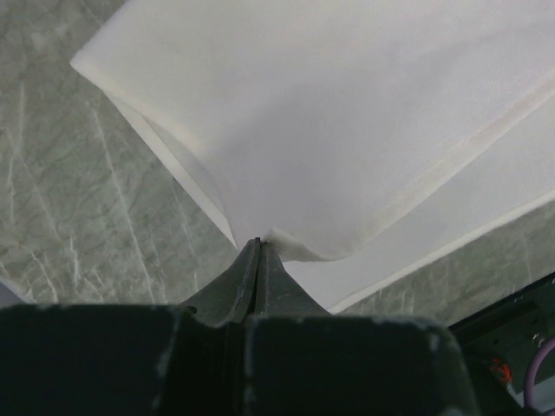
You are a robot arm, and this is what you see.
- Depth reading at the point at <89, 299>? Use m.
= 0.258
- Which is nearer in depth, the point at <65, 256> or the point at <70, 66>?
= point at <70, 66>
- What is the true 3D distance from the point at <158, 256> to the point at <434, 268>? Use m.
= 0.227
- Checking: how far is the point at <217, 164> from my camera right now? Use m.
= 0.212
